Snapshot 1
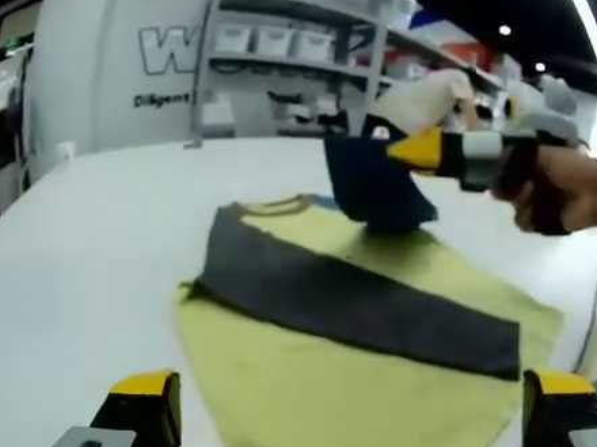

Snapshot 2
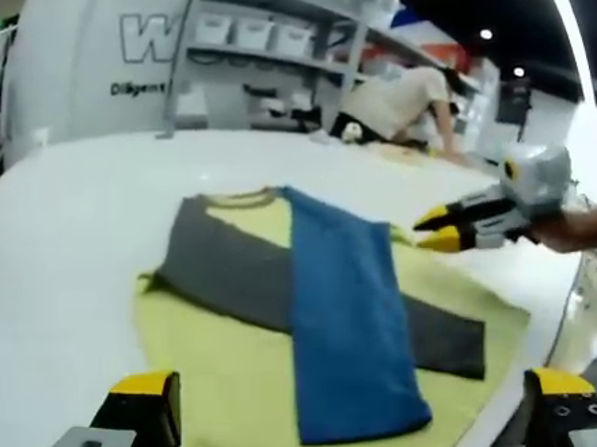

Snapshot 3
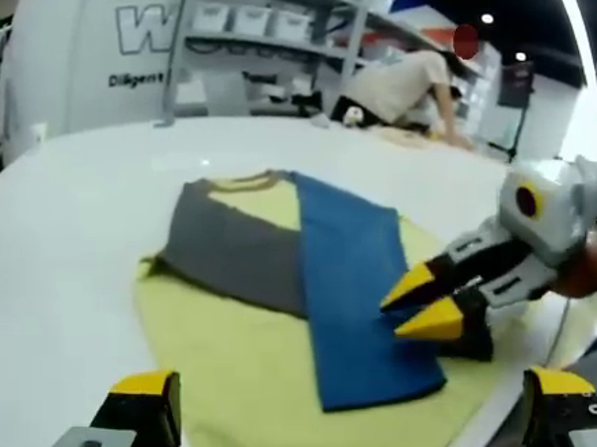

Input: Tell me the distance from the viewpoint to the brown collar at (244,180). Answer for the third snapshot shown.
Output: 45.8 centimetres
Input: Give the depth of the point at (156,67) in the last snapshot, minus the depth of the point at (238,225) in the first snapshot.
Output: 171.2 centimetres
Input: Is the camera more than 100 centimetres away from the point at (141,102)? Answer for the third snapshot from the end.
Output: yes
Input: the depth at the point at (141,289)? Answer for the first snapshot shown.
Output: 25.7 centimetres
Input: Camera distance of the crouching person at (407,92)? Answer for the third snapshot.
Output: 147.0 centimetres
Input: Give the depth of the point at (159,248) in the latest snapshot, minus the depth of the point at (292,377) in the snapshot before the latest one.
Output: 9.5 centimetres
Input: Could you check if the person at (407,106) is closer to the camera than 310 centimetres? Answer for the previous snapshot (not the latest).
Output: yes
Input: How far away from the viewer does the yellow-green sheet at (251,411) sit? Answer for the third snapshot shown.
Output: 14.1 centimetres
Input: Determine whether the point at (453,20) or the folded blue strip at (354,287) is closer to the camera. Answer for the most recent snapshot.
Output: the folded blue strip at (354,287)
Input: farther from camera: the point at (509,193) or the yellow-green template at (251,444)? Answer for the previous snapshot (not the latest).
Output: the point at (509,193)
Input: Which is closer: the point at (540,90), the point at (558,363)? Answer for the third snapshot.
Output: the point at (558,363)
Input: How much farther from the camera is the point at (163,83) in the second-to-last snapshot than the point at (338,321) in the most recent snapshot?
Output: 200.0 centimetres
